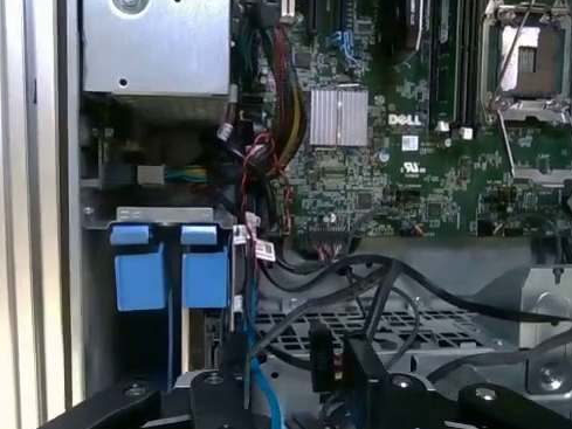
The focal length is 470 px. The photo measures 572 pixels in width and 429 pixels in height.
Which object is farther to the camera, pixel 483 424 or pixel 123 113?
pixel 123 113

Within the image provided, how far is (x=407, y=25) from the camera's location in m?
0.29

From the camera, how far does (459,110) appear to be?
355mm

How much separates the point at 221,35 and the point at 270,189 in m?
0.10

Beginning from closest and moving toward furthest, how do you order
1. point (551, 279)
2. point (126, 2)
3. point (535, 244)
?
point (126, 2), point (551, 279), point (535, 244)

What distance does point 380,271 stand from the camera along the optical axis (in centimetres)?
37.7

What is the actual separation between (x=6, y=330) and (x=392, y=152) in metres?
0.33

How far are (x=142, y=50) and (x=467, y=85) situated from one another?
26.3 cm

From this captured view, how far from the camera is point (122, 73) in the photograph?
0.633ft

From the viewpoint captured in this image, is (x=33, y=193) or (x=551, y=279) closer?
(x=551, y=279)

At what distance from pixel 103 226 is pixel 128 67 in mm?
72

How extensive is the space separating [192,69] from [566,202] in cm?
33.8

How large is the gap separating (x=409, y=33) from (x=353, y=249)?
0.17 meters

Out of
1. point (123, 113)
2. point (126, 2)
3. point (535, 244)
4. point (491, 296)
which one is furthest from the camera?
point (535, 244)

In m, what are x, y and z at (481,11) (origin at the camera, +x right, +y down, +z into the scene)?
(0.151, -0.158, 0.363)

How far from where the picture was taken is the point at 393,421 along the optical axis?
9.7 centimetres

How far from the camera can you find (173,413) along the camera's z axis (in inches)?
4.32

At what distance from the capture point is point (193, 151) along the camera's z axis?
1.091ft

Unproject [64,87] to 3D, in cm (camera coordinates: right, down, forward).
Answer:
(-9.3, -5.3, 18.7)

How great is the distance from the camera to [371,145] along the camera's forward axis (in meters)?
0.36

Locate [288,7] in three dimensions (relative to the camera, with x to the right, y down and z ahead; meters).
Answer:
(0.002, -0.149, 0.330)

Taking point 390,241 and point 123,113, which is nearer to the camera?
point 123,113

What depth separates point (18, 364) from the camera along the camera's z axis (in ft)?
1.15
